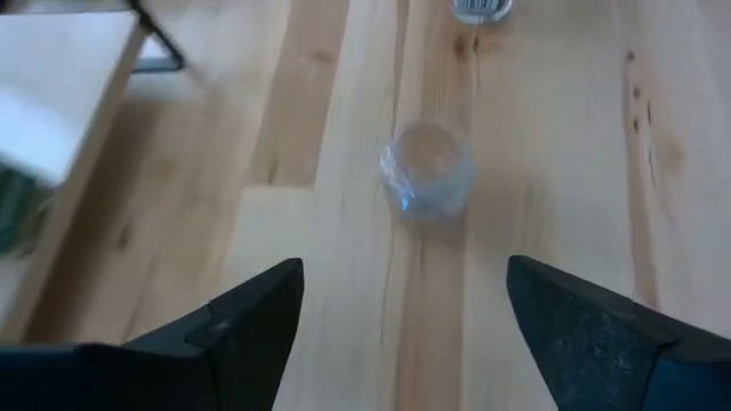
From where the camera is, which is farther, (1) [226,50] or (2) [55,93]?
(1) [226,50]

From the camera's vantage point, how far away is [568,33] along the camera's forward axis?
229mm

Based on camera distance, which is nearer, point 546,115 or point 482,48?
point 546,115

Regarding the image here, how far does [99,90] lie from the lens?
0.683 feet

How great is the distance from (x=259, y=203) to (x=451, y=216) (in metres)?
0.110

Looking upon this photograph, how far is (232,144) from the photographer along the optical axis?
0.236 m

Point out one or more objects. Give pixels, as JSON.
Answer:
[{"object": "clear-lidded jar", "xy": [426, 171]}]

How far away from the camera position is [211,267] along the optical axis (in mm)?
207

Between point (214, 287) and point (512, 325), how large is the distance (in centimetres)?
15.6

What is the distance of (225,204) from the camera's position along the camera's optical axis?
8.67 inches

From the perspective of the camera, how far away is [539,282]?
8.8 cm

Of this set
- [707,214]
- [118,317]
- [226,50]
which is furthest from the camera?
[226,50]

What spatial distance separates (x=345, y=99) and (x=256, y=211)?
0.089 meters

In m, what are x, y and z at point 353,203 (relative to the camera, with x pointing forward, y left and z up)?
(0.208, 0.008, 0.003)

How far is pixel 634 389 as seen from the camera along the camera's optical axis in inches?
2.41

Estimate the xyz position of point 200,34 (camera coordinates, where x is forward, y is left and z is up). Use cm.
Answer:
(27.7, 12.6, 13.1)

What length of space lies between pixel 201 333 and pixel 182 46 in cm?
28.0

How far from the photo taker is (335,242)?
0.202 meters
